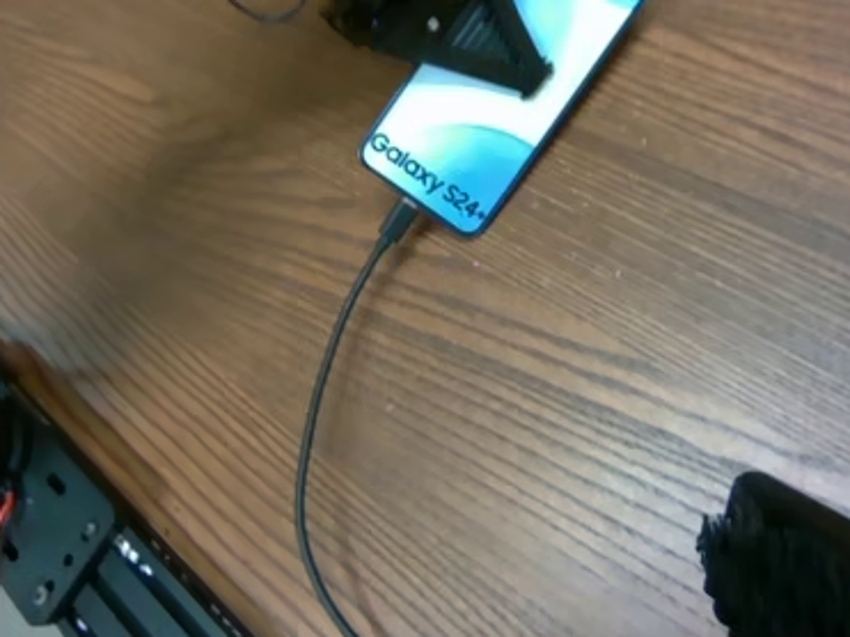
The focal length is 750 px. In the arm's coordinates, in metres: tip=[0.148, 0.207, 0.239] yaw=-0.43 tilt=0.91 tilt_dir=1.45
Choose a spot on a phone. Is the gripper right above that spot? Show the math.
Phone: pixel (459, 134)
Going straight down, the gripper lands at: (588, 552)
Error right in the image ≈ -0.037 m
Error up in the image ≈ 0.192 m
Image right, in the arm's axes = (cos(yaw), sin(yaw)) = (cos(-0.43), sin(-0.43)) = (0.909, -0.417)
Image up, in the arm's axes = (-sin(yaw), cos(yaw)) = (0.417, 0.909)
Move = error right · image right + error up · image up = -0.037 · (0.909, -0.417) + 0.192 · (0.417, 0.909) = (0.046, 0.190) m
New position = tip + move = (0.148, 0.207) + (0.046, 0.190) = (0.194, 0.397) m
Distance to move = √(0.046² + 0.190²) = 0.195 m
Lined up (within 0.02 m)? 0.195 ≥ 0.02, so no
